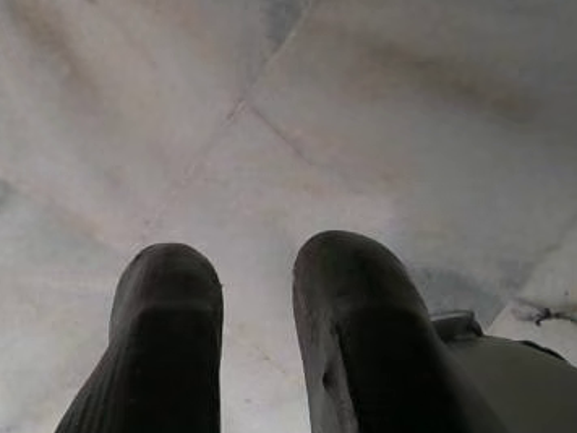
depth from camera for the point at (248, 140)
=> 65.7 cm
camera to the point at (96, 132) distance pls
=> 65.5 cm
Checking: how far is the point at (271, 187) from the point at (224, 188)?
=> 4.7 cm
How far off is the point at (39, 65) from whoever took this picture?
=> 65.5 cm
Distance of the point at (512, 208) from the lens?
=> 65.7 cm
